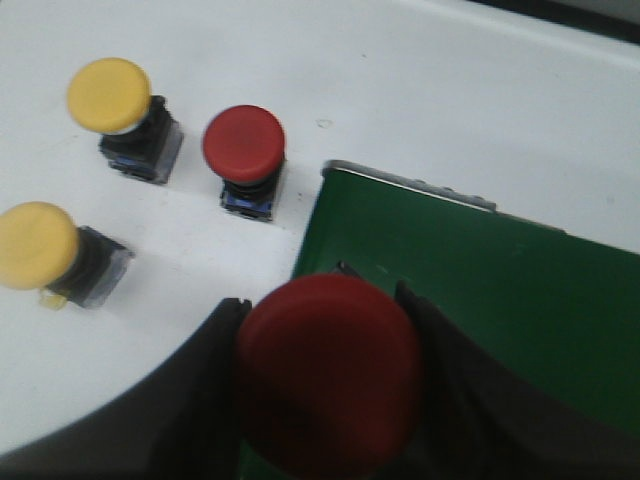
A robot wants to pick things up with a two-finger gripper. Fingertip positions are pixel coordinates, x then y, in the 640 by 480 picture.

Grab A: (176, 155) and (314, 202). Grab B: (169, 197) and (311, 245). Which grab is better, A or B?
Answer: A

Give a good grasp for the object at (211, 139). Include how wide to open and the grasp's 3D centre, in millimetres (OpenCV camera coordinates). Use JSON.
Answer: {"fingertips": [[192, 181], [307, 149]], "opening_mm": 61, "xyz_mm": [-36, -27, 253]}

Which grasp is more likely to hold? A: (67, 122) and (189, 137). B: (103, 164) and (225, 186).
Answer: A

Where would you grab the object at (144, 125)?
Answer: [[77, 155], [179, 90]]

